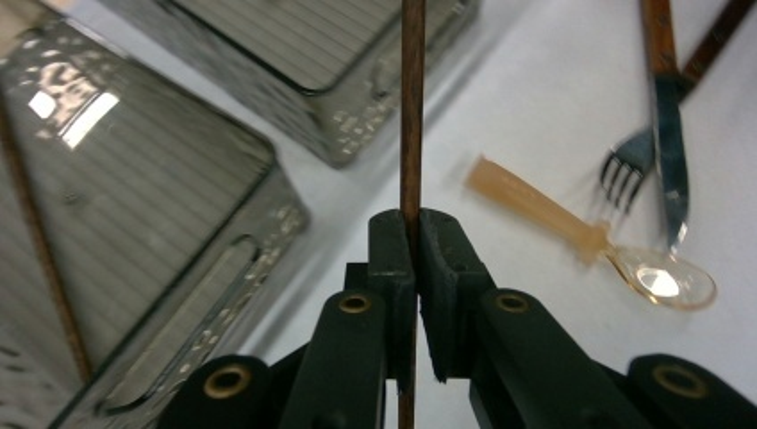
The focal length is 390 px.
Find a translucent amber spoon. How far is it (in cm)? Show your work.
Position in the image: (668, 281)
Opposite edges: (467, 179), (709, 302)
Apparent size = √((709 - 467)² + (302 - 179)²) = 271 px
True size ≈ 13.7 cm
Depth = focal length · true size / apparent size = 390 · 13.7 / 271 = 19.7 cm
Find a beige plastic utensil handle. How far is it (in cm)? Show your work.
Position in the image: (493, 181)
Opposite edges: (476, 164), (606, 249)
Apparent size = √((606 - 476)² + (249 - 164)²) = 155 px
True size ≈ 8.2 cm
Depth = focal length · true size / apparent size = 390 · 8.2 / 155 = 20.6 cm
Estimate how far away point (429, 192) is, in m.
0.222
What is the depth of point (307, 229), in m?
0.219
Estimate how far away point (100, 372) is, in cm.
12.7
